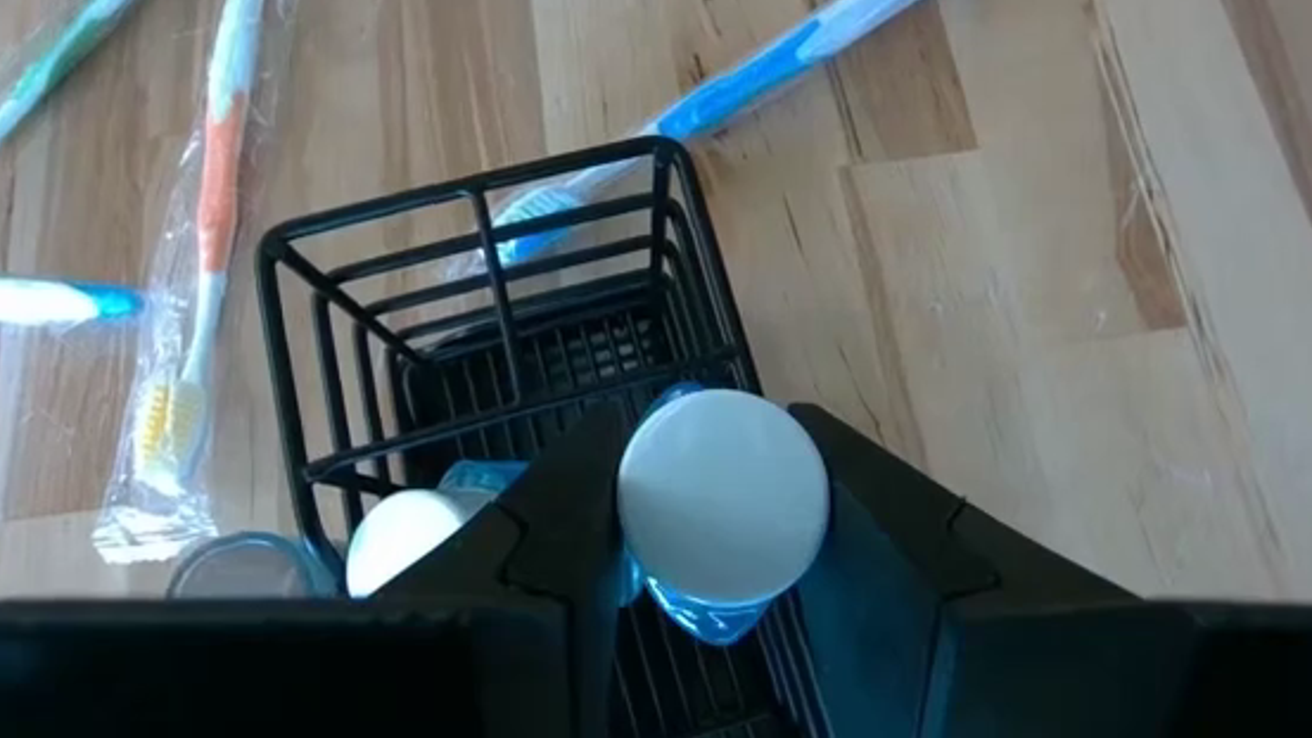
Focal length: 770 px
Prompt: Is the breadth of the white cap at (722, 468) smaller than 1 centimetre? True or false?
Response: false

Prompt: I want to know how far the toothbrush at (174, 399) is from the camera. I need it in cm.
Response: 21.3 centimetres

